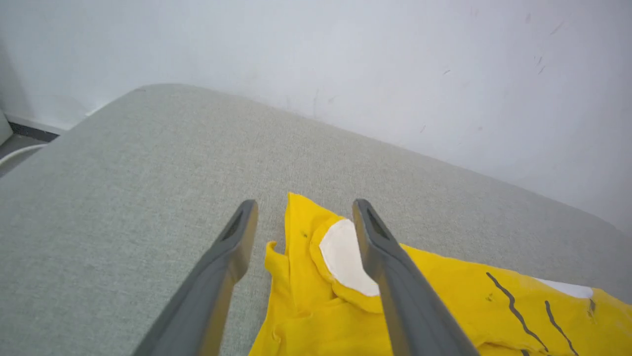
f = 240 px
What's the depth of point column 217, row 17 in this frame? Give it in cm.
46.7 centimetres
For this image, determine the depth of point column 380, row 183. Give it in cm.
31.3 centimetres
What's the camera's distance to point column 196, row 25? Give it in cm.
48.0 centimetres
